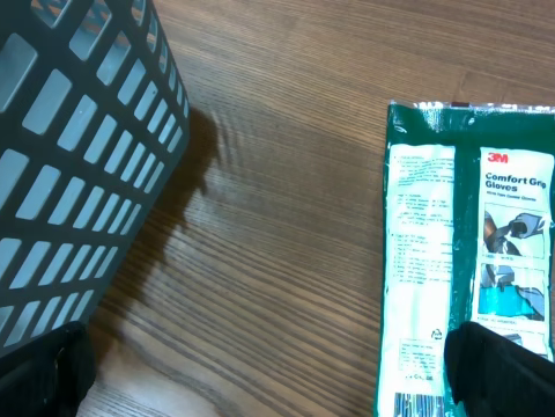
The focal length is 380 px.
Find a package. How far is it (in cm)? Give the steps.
Position in the image: (471, 154)
Opposite edges: (385, 258), (550, 263)
Span in pixels = √((550 - 385)² + (263 - 258)²) = 165 px
Actual span ≈ 12.4 cm
Depth = focal length · actual span / span in pixels = 380 · 12.4 / 165 = 28.6 cm
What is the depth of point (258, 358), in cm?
30.6
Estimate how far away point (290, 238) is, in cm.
32.2
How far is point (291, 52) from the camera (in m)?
0.356
